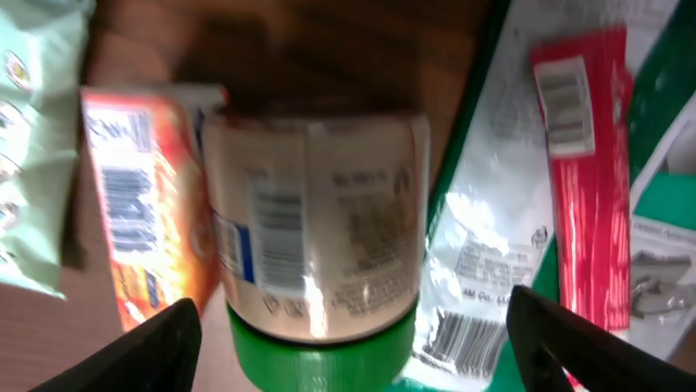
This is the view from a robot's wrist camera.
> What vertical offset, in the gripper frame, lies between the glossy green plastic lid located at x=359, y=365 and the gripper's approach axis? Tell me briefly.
Go 1.4 centimeters down.
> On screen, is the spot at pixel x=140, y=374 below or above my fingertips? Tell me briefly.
The spot at pixel x=140, y=374 appears below the fingertips in the picture.
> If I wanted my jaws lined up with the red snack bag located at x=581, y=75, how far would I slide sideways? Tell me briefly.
It's 8.1 centimeters to the right.
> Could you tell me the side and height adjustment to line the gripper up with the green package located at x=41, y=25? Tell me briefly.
Shift it 9.1 centimeters to the left and 7.3 centimeters up.
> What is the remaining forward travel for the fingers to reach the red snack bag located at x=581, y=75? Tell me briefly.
Close to 5.5 centimeters.
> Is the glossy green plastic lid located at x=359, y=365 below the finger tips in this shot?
Yes.
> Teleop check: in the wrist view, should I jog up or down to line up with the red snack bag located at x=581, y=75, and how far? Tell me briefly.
Offset is 5.8 centimeters up.
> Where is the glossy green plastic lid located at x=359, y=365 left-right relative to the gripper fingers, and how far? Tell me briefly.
0.4 centimeters to the right.
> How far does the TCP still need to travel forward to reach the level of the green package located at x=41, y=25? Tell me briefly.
That'd be 4.5 centimeters.
